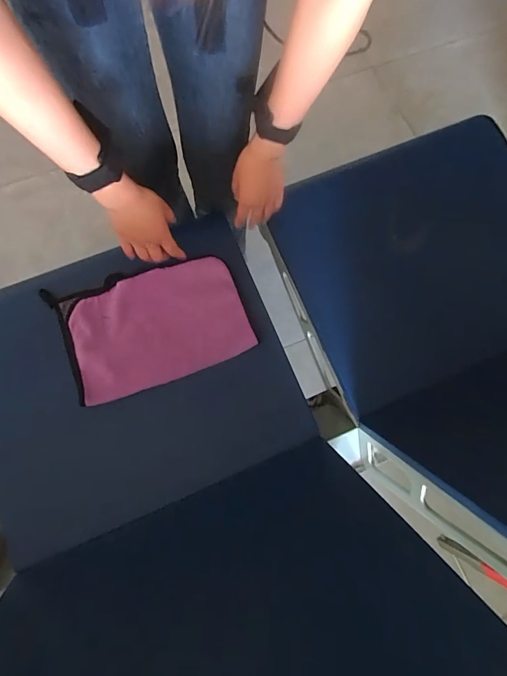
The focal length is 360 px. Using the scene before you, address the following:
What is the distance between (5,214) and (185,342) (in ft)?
2.972

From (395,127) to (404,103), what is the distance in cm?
10.2

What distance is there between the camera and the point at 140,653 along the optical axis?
42.8 cm

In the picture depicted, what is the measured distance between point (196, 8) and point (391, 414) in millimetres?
731

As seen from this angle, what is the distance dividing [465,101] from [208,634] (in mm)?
1631

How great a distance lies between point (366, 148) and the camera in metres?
1.237

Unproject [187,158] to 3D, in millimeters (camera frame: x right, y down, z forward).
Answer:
(-112, -305, 617)

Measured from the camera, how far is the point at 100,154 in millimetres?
374

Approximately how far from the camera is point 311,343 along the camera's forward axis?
27.59 inches

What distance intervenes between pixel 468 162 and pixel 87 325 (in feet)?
2.556

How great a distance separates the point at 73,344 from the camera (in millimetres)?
593

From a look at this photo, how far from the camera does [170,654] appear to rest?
1.413ft

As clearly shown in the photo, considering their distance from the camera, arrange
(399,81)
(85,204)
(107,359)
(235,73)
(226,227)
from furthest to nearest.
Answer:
(399,81) > (85,204) > (226,227) > (107,359) > (235,73)

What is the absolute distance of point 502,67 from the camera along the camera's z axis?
52.04 inches

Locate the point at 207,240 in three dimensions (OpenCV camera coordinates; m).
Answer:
(-0.082, -0.174, 0.650)

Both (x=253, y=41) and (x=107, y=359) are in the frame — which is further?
(x=107, y=359)

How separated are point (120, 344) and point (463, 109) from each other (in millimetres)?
1395

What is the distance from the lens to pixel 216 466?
584 millimetres

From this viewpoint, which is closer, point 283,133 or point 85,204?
point 283,133

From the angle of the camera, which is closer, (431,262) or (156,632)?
(156,632)

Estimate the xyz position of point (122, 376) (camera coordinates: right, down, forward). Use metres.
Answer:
(-0.210, 0.061, 0.582)

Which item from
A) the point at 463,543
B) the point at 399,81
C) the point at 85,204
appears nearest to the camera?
the point at 463,543

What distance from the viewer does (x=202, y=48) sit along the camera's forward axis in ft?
1.443
